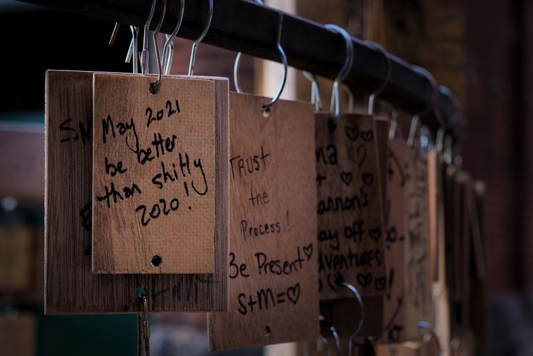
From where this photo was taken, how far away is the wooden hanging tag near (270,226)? about 56.0 centimeters
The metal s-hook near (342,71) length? about 6.2 centimeters
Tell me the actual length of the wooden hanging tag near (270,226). about 14.7 centimeters
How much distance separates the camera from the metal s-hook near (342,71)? about 61.2 centimeters
